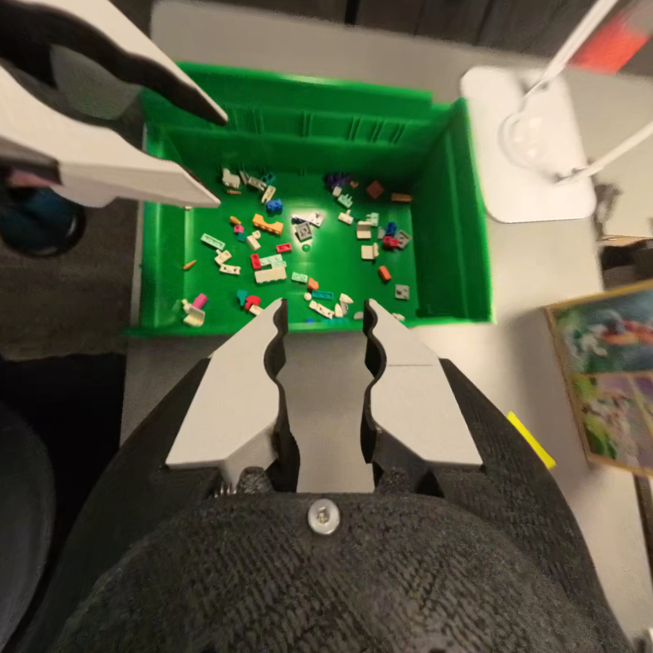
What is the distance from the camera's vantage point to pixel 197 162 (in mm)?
297

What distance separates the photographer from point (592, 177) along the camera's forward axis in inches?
15.43

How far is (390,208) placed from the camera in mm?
335

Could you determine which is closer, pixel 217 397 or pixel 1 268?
pixel 217 397

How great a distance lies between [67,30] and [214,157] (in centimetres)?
18.9

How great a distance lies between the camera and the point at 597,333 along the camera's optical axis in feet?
0.976

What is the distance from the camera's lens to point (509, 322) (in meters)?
0.342

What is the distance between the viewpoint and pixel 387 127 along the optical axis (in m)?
0.269

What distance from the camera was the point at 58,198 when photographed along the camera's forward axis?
0.894 m

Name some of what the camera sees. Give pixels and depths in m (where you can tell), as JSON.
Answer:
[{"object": "yellow note", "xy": [530, 440]}, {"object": "small orange brick", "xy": [312, 283], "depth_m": 0.295}, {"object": "orange arch brick", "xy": [268, 224], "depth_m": 0.299}, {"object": "colourful toy box", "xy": [607, 374], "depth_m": 0.294}, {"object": "green plastic bin", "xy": [455, 219], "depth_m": 0.261}]

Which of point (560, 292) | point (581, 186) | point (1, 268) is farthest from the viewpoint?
point (1, 268)

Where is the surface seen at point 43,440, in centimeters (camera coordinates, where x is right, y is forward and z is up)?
(-33.9, 32.8, -13.6)

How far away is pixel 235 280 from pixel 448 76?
1.326 feet

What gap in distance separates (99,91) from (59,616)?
20.6 centimetres

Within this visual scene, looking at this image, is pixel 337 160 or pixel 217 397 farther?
pixel 337 160

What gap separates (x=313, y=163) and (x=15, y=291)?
1.131m

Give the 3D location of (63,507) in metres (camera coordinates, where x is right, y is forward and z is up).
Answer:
(-0.297, 0.309, -0.205)

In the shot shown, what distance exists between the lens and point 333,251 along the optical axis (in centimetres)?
31.6
